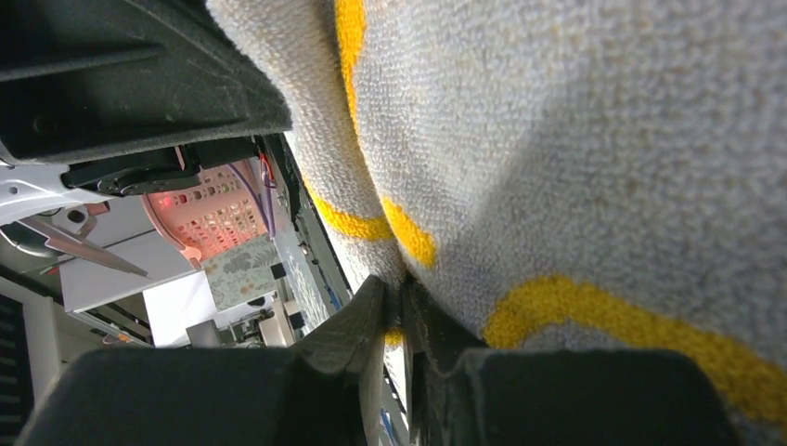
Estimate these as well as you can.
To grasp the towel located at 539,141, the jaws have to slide right.
